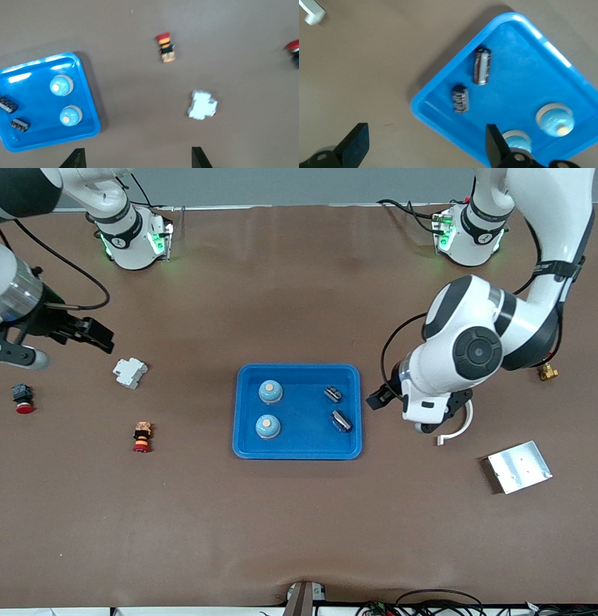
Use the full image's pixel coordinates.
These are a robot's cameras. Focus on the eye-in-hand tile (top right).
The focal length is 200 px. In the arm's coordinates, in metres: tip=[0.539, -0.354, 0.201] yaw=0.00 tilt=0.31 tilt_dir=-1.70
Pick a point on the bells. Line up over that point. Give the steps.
Bells: pixel (554, 120)
Going straight down, the gripper lands at: (438, 49)
Error right in the picture ≈ 0.217 m
Error up in the picture ≈ -0.131 m
Picture right, in the arm's axes = (cos(yaw), sin(yaw)) = (cos(0.00), sin(0.00)) = (1.000, 0.000)
Picture up, in the arm's axes = (-sin(yaw), cos(yaw)) = (0.000, 1.000)
Move = error right × picture right + error up × picture up = 0.217 × (1.000, 0.000) + (-0.131) × (0.000, 1.000) = (0.217, -0.131) m
Target = tip + move = (0.539, -0.354) + (0.217, -0.131) = (0.756, -0.485) m
Distance to move = √(0.217² + (-0.131)²) = 0.253 m
Lined up already (within 0.02 m)? 0.253 ≥ 0.02, so no
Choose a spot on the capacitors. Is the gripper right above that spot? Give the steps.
Capacitors: pixel (460, 99)
Going straight down, the gripper lands at: (438, 49)
Error right in the picture ≈ 0.040 m
Error up in the picture ≈ -0.086 m
Picture right, in the arm's axes = (cos(yaw), sin(yaw)) = (cos(0.00), sin(0.00)) = (1.000, 0.000)
Picture up, in the arm's axes = (-sin(yaw), cos(yaw)) = (0.000, 1.000)
Move = error right × picture right + error up × picture up = 0.040 × (1.000, 0.000) + (-0.086) × (0.000, 1.000) = (0.040, -0.086) m
Target = tip + move = (0.539, -0.354) + (0.040, -0.086) = (0.579, -0.440) m
Distance to move = √(0.040² + (-0.086)²) = 0.095 m
Lined up (within 0.02 m)? 0.095 ≥ 0.02, so no
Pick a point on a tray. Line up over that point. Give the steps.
Tray: pixel (515, 88)
Going straight down, the gripper lands at: (438, 49)
Error right in the picture ≈ 0.147 m
Error up in the picture ≈ -0.079 m
Picture right, in the arm's axes = (cos(yaw), sin(yaw)) = (cos(0.00), sin(0.00)) = (1.000, 0.000)
Picture up, in the arm's axes = (-sin(yaw), cos(yaw)) = (0.000, 1.000)
Move = error right × picture right + error up × picture up = 0.147 × (1.000, 0.000) + (-0.079) × (0.000, 1.000) = (0.147, -0.079) m
Target = tip + move = (0.539, -0.354) + (0.147, -0.079) = (0.686, -0.433) m
Distance to move = √(0.147² + (-0.079)²) = 0.167 m
Lined up already (within 0.02 m)? 0.167 ≥ 0.02, so no
